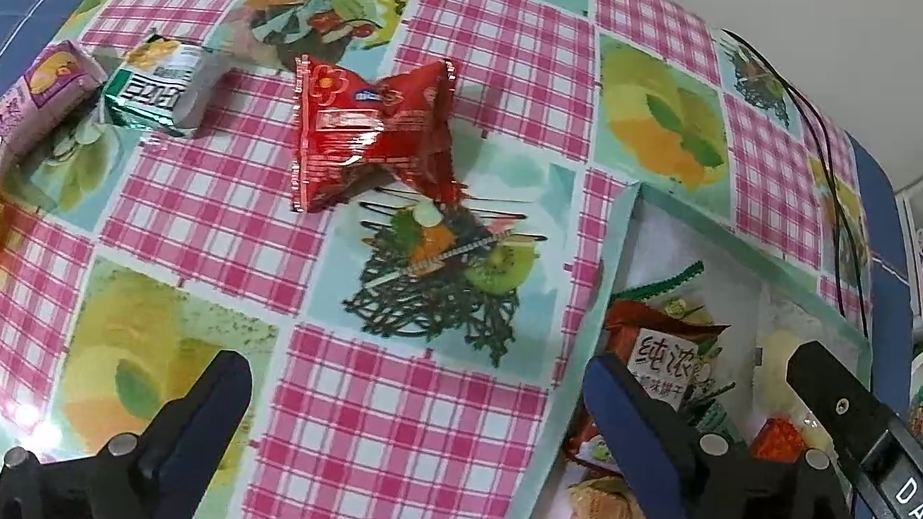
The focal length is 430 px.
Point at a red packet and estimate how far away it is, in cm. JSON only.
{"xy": [356, 126], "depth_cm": 17.3}
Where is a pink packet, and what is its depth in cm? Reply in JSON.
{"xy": [65, 79], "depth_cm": 18.3}
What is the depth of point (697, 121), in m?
0.25
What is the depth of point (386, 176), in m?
0.21
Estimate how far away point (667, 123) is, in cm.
24.2
